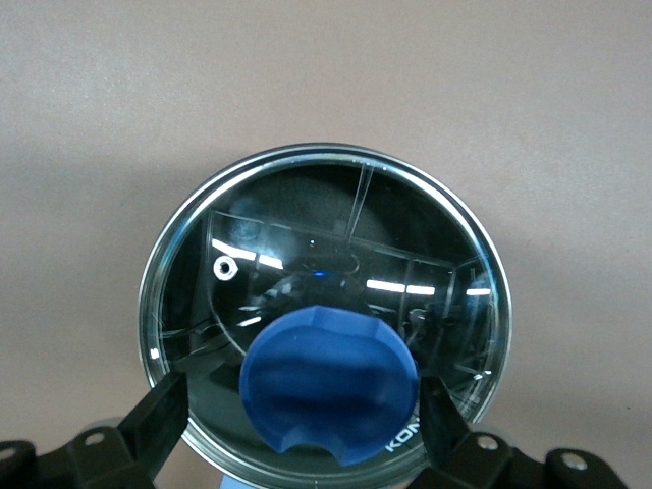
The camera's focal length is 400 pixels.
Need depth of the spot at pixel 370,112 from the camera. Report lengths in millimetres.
247
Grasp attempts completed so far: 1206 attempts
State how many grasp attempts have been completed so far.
So far, 1206 grasp attempts have been completed.
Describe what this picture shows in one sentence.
A round, glossy glass lid with a blue knob is seen from above against a plain beige-grey surface, with two black gripper fingers at the bottom of the view.
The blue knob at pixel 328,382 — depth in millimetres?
134
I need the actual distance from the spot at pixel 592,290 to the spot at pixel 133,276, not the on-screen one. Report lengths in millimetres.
312
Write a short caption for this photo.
Gripper approaching a blue-knobbed glass lid
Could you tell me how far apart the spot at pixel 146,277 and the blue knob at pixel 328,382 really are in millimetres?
99
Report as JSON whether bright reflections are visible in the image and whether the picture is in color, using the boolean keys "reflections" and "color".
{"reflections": true, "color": true}
